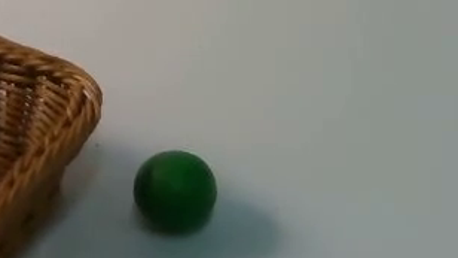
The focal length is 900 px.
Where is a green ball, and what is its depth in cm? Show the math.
Location: (176, 188)
Opposite edges: (134, 192), (216, 192)
Span in pixels = 216 - 134 = 82 px
True span ≈ 4.3 cm
Depth = focal length × true span / span in pixels = 900 × 4.3 / 82 = 47.2 cm
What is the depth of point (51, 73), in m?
0.487
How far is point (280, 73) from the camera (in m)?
0.601
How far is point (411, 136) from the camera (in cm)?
56.9
